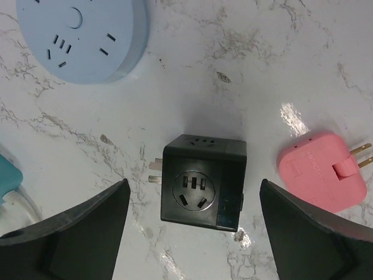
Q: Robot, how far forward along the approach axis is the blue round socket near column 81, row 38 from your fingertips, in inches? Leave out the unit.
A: 4.5
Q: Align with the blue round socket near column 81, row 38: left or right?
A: left
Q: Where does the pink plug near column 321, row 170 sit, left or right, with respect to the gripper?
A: right
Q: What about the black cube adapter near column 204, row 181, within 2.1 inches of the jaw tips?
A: Yes.
